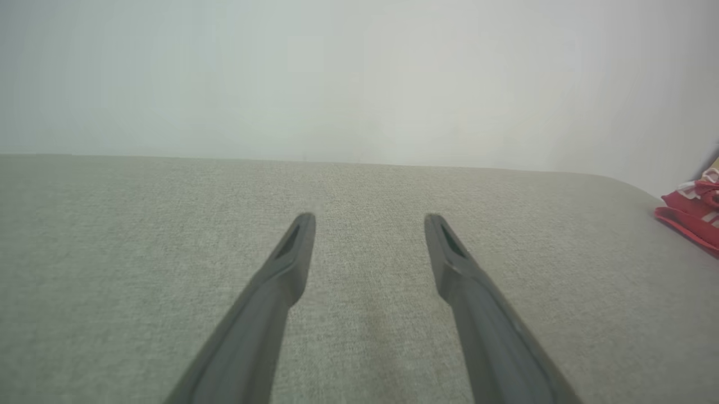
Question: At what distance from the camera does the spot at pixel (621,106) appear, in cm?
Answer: 64.1 cm

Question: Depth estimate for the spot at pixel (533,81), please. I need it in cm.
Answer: 54.0 cm

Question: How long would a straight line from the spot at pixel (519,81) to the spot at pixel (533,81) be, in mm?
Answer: 35 mm

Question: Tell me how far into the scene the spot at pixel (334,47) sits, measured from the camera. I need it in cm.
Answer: 41.6 cm

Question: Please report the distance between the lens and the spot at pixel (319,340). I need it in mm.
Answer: 127 mm

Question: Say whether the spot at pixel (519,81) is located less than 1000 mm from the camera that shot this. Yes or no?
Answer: yes

